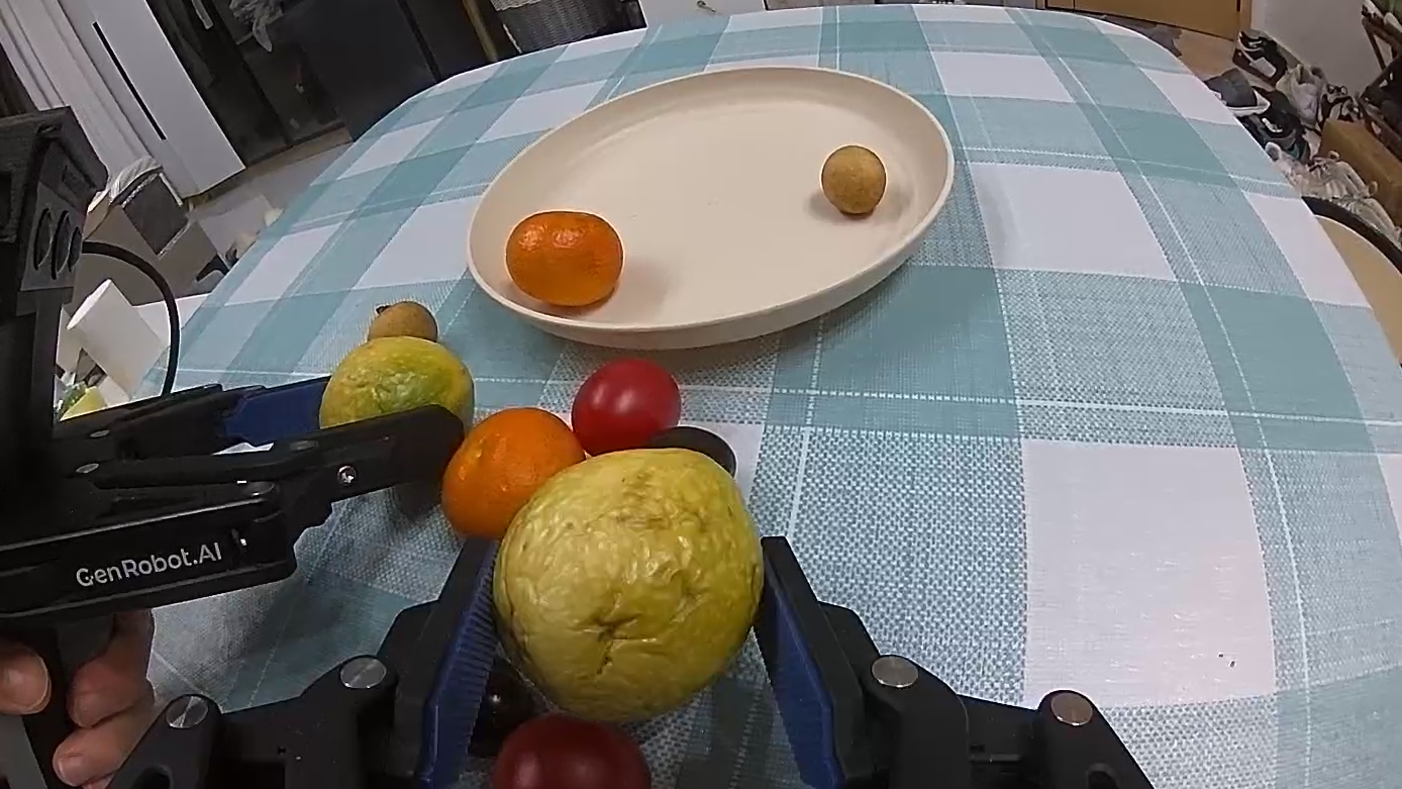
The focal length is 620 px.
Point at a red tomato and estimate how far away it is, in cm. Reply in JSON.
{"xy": [626, 403], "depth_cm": 18.8}
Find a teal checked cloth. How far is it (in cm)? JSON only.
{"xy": [1153, 411], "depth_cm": 15.5}
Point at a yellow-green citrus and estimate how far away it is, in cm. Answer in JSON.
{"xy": [395, 383], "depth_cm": 20.0}
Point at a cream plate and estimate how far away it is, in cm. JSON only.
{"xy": [914, 115], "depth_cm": 25.7}
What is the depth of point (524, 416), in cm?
18.6
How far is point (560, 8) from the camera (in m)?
1.912
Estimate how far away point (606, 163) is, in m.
0.339
